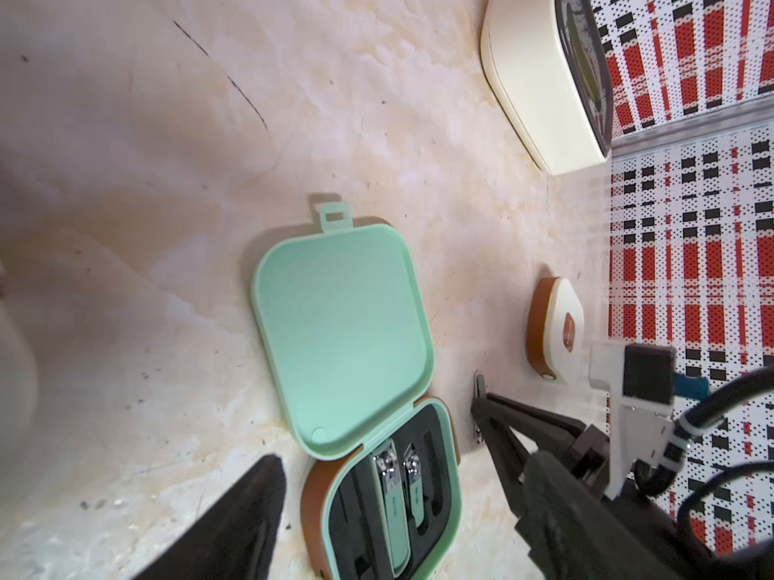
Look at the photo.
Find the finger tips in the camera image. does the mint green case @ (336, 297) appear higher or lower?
Higher.
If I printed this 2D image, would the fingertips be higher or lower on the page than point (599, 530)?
Higher.
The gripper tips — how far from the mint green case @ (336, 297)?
Approximately 4.1 in.
